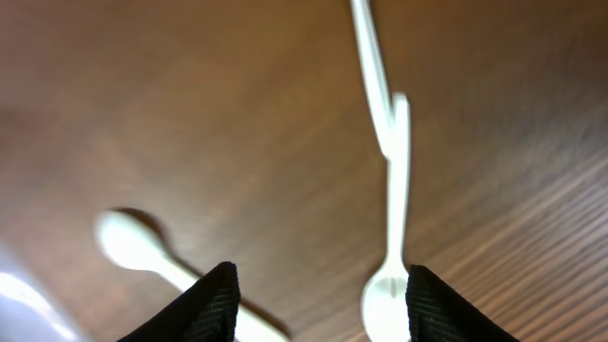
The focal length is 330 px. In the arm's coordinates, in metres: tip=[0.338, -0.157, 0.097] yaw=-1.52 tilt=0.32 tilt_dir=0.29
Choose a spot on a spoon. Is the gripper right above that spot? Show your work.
Spoon: pixel (132, 246)
Going straight down, the gripper lands at: (336, 193)
Offset right in the image: about -0.137 m
Offset up in the image: about -0.041 m
Image right, in the arm's axes = (cos(yaw), sin(yaw)) = (cos(-1.52), sin(-1.52)) = (0.051, -0.999)
Image up, in the arm's axes = (-sin(yaw), cos(yaw)) = (0.999, 0.051)
Move = offset right * image right + offset up * image up = -0.137 * (0.051, -0.999) + (-0.041) * (0.999, 0.051) = (-0.048, 0.135) m
Target = tip + move = (0.338, -0.157) + (-0.048, 0.135) = (0.290, -0.022) m
Length of the move = sqrt((-0.048)^2 + 0.135^2) = 0.143 m
Lined up (within 0.02 m)? 0.143 >= 0.02, so no
